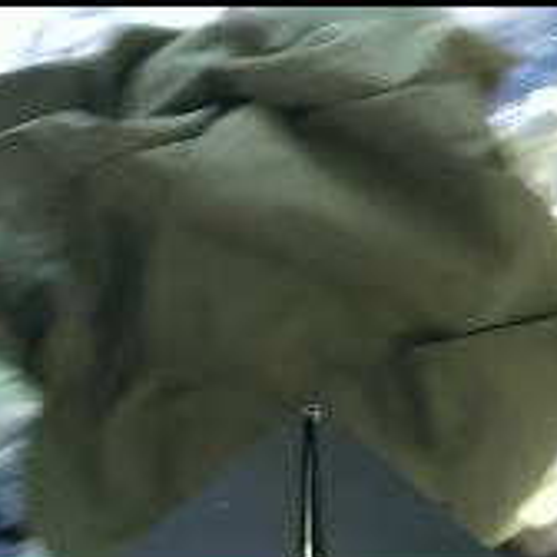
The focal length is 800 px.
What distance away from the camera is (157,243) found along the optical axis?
381 mm

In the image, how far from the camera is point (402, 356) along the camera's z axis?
0.390 meters

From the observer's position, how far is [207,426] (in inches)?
15.60

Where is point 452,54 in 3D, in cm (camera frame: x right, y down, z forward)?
(8.6, -11.0, 39.4)

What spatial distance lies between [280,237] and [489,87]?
0.481ft

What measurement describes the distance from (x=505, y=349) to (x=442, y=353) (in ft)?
0.122

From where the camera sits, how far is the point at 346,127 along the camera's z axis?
379 mm

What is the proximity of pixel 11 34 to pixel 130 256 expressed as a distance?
0.604 feet

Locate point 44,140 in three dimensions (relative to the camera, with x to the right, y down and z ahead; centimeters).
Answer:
(-11.8, -7.0, 40.5)

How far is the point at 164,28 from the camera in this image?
0.452 m

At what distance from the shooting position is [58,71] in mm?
443

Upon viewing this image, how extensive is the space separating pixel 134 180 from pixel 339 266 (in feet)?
0.349

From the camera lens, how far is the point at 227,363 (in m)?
0.394

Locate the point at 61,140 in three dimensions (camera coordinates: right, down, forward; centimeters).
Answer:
(-10.9, -6.9, 40.1)

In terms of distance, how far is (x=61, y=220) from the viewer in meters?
0.410

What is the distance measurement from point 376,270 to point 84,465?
0.183 m

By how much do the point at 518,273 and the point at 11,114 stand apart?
0.283 meters

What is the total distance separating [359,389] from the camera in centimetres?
39.2
